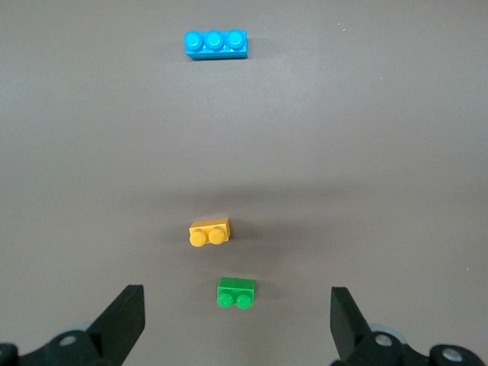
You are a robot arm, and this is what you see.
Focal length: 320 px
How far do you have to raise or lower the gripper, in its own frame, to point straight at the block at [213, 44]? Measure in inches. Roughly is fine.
up: 9 inches
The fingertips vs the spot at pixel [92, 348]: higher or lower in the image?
higher
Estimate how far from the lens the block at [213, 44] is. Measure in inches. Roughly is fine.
18 inches
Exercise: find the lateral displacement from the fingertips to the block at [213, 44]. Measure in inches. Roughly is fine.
left: 2 inches
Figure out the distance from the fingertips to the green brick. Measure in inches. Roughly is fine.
16 inches
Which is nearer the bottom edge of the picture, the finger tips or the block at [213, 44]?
the finger tips
